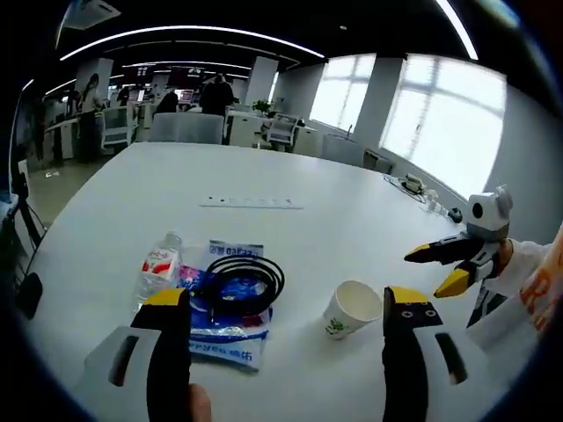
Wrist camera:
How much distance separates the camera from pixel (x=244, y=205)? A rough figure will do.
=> Looks like 48 centimetres.
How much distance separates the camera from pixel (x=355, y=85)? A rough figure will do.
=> Looks like 286 centimetres.
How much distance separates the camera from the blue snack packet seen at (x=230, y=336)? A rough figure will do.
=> Looks like 18 centimetres.
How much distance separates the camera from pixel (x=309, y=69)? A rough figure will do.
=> Looks like 417 centimetres.
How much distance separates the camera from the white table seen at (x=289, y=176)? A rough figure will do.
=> Looks like 74 centimetres.
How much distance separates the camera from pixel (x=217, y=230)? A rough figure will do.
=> Looks like 37 centimetres.
